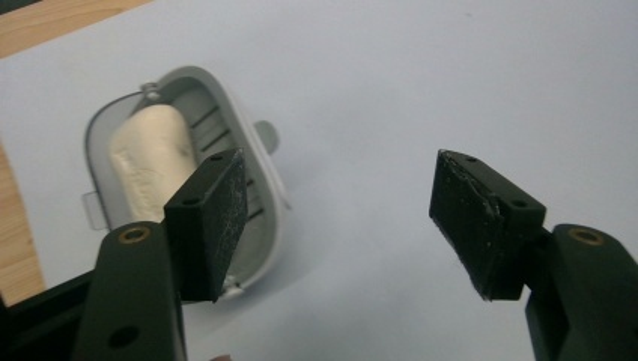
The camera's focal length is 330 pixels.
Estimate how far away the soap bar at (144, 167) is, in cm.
17.3
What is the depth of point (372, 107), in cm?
23.9
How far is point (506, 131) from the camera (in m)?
0.237
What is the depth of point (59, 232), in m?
0.206
